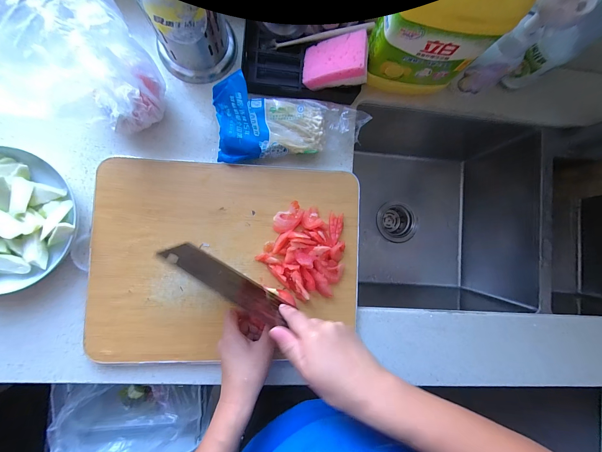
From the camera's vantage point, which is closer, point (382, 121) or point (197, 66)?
point (197, 66)

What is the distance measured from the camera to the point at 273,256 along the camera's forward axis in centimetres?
40.9

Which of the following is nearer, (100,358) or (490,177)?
(100,358)

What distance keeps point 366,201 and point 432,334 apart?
1.094ft

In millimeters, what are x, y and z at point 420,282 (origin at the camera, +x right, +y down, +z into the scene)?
(304, 143, 685)

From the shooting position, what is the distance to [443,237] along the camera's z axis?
70.0cm

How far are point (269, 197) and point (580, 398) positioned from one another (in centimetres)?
76.2

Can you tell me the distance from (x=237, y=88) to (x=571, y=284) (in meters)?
0.913

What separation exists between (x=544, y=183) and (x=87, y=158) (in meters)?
0.789

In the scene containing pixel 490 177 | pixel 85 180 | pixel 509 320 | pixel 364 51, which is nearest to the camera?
pixel 364 51

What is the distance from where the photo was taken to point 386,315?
0.449m

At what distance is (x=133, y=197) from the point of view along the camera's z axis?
1.289 feet

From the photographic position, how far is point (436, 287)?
2.272ft

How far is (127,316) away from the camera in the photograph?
1.277ft

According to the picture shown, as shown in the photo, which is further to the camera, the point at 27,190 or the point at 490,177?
the point at 490,177

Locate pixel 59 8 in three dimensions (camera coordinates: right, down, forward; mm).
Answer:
(-206, -185, 229)

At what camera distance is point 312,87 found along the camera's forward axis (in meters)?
0.412

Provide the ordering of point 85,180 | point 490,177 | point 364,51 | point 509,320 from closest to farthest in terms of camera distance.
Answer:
point 364,51, point 85,180, point 509,320, point 490,177

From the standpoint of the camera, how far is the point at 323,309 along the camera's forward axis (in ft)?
1.399

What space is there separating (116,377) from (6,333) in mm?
168

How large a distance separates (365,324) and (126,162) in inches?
17.42

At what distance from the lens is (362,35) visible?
374 millimetres

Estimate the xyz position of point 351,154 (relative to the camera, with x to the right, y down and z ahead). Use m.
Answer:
(0.084, -0.120, 0.452)
